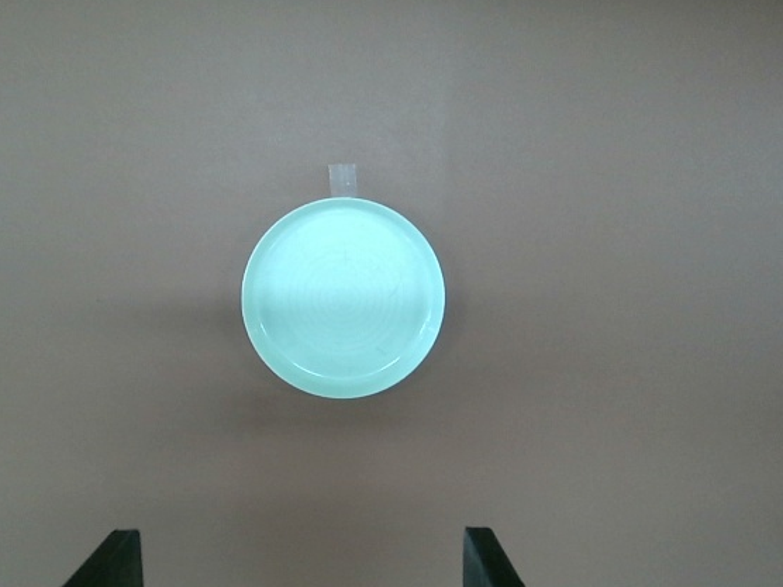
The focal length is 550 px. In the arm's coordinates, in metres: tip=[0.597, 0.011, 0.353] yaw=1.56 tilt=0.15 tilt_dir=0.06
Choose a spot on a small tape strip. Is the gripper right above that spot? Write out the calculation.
Small tape strip: pixel (342, 178)
Where the gripper would land: (320, 308)
Error right in the image ≈ 0.024 m
Error up in the image ≈ 0.117 m
Image right, in the arm's axes = (cos(yaw), sin(yaw)) = (cos(1.56), sin(1.56)) = (0.011, 1.000)
Image up, in the arm's axes = (-sin(yaw), cos(yaw)) = (-1.000, 0.011)
Move = error right · image right + error up · image up = 0.024 · (0.011, 1.000) + 0.117 · (-1.000, 0.011) = (-0.117, 0.025) m
Goal = tip + move = (0.597, 0.011) + (-0.117, 0.025) = (0.480, 0.036) m
Distance to move = √((-0.117)² + 0.025²) = 0.120 m
Lined up (within 0.02 m)? 0.120 ≥ 0.02, so no
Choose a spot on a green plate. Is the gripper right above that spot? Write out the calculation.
Green plate: pixel (344, 299)
Where the gripper would land: (320, 308)
Error right in the image ≈ 0.023 m
Error up in the image ≈ 0.008 m
Image right, in the arm's axes = (cos(yaw), sin(yaw)) = (cos(1.56), sin(1.56)) = (0.011, 1.000)
Image up, in the arm's axes = (-sin(yaw), cos(yaw)) = (-1.000, 0.011)
Move = error right · image right + error up · image up = 0.023 · (0.011, 1.000) + 0.008 · (-1.000, 0.011) = (-0.008, 0.023) m
Goal = tip + move = (0.597, 0.011) + (-0.008, 0.023) = (0.589, 0.034) m
Distance to move = √((-0.008)² + 0.023²) = 0.024 m
Lined up (within 0.02 m)? 0.024 ≥ 0.02, so no
